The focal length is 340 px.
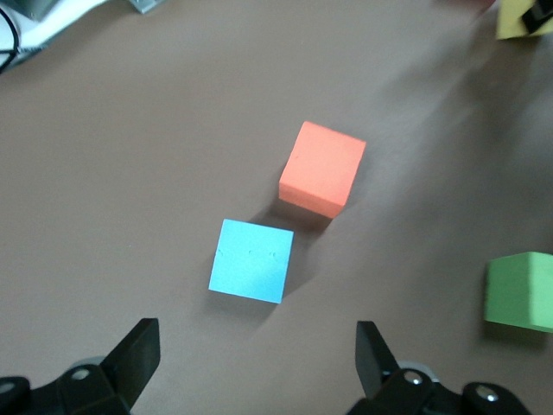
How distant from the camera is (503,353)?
314 mm

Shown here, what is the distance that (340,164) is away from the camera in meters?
0.294

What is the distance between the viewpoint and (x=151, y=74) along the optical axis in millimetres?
380

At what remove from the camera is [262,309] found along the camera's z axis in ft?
1.064

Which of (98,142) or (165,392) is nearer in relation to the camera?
(165,392)

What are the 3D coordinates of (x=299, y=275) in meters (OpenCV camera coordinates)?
(0.020, 0.063, 0.332)

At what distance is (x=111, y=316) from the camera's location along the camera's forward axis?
32.2 cm

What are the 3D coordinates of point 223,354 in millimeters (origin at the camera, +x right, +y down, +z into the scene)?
(-53, 135, 315)

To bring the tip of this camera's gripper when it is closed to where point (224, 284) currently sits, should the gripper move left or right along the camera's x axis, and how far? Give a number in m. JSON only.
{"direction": "left", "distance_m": 0.034}

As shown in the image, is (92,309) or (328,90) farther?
(328,90)

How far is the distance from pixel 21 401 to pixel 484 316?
1.170 ft

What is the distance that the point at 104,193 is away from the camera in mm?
350

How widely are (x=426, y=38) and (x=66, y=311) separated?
19.31 inches

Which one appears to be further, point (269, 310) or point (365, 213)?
point (365, 213)

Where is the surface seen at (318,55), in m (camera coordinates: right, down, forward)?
(0.046, -0.180, 0.386)

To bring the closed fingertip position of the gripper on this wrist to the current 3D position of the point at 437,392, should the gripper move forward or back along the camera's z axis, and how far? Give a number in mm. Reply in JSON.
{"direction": "back", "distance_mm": 62}

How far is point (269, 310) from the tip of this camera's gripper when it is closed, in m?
0.163

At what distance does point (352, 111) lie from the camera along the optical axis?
0.371 metres

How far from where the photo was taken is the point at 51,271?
332mm

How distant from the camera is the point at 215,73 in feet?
1.249

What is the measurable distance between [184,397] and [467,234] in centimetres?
31.7

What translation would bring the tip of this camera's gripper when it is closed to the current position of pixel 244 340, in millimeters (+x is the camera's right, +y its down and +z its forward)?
(-23, 60, 154)

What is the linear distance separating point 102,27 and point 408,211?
0.410 m

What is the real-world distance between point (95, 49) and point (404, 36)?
363 mm

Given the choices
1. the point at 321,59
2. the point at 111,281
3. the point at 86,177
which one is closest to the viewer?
the point at 111,281

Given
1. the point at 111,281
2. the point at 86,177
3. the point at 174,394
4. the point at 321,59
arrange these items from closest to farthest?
1. the point at 174,394
2. the point at 111,281
3. the point at 86,177
4. the point at 321,59

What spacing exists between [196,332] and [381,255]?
0.196 m
